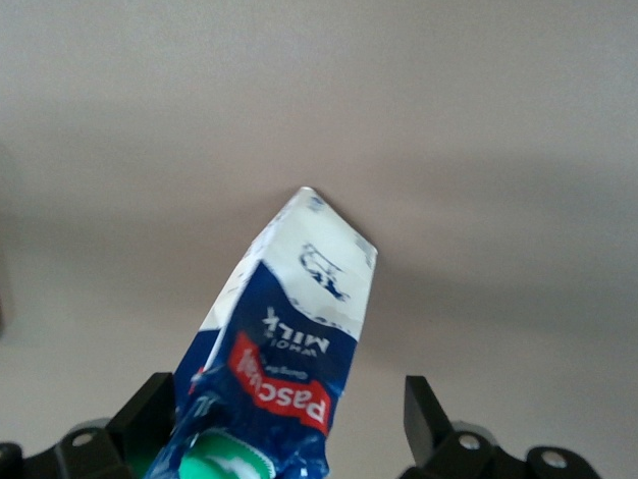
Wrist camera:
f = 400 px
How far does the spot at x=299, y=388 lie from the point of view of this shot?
Approx. 0.148 metres.
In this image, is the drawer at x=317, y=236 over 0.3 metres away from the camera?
I can't spot any drawer.
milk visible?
Yes.
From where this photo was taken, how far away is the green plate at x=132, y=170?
I can't see the green plate here.
